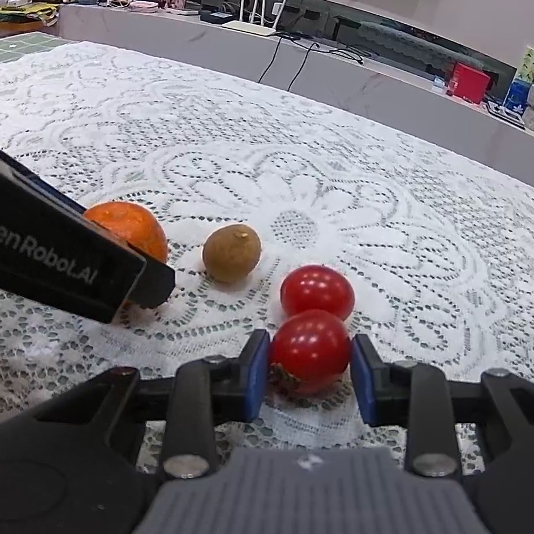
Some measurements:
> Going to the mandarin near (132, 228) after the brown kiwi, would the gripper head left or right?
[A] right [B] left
B
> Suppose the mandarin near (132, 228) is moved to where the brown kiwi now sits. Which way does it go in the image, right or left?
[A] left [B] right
B
